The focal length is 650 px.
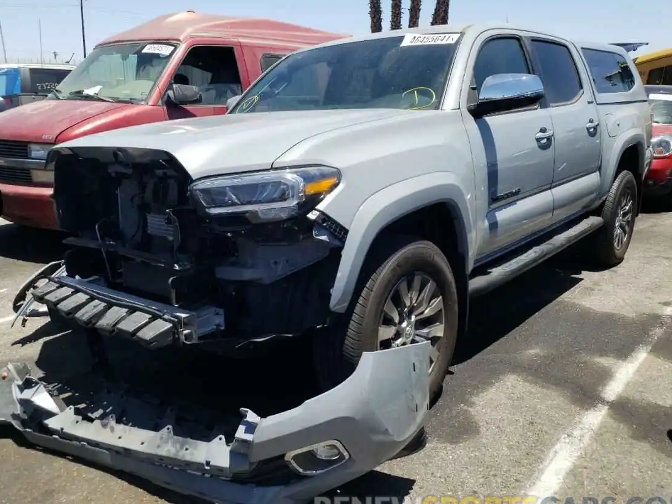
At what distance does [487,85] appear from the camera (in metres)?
3.59

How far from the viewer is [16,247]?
272 inches

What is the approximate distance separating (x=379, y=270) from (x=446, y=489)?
0.97 meters

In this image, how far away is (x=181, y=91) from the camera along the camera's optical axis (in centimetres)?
633

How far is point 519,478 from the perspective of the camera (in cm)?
288

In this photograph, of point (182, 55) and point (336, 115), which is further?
point (182, 55)

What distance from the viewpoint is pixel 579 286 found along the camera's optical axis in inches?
227

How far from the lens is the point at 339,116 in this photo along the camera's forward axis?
333 centimetres

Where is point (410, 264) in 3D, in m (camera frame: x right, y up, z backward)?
(0.34, -0.06, -3.02)

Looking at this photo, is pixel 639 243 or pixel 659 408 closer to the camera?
pixel 659 408

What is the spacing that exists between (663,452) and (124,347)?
3062 mm

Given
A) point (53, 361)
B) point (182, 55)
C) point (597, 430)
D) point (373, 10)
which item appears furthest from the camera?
point (373, 10)

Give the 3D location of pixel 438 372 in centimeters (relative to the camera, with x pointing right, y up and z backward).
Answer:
(53, -62, -336)

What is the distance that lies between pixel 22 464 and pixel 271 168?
1765mm

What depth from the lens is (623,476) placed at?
9.53ft

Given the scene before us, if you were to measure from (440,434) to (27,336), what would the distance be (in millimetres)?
2854

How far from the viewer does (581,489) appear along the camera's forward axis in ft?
9.22

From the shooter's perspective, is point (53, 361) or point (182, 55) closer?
point (53, 361)

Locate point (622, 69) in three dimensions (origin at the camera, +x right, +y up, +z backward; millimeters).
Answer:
(2738, 1749, -6284)

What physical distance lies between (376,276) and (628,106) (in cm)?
432

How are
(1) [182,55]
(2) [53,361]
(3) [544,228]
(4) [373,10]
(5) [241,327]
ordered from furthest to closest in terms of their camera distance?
(4) [373,10] → (1) [182,55] → (3) [544,228] → (2) [53,361] → (5) [241,327]

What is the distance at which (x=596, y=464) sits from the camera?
2.99m

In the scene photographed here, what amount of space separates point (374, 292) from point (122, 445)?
1.22m
